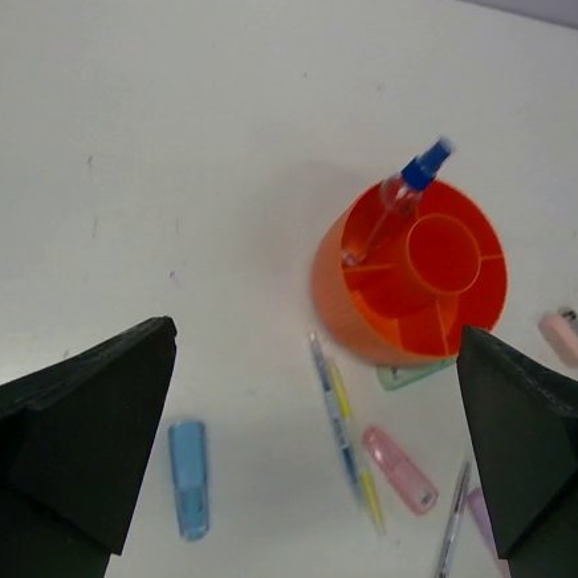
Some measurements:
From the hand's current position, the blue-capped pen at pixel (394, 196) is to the right.
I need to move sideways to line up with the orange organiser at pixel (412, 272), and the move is 0.061 m to the right.
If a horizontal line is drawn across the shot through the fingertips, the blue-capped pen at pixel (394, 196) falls above it.
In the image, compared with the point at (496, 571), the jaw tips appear higher.
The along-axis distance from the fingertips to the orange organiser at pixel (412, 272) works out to 0.156 m.
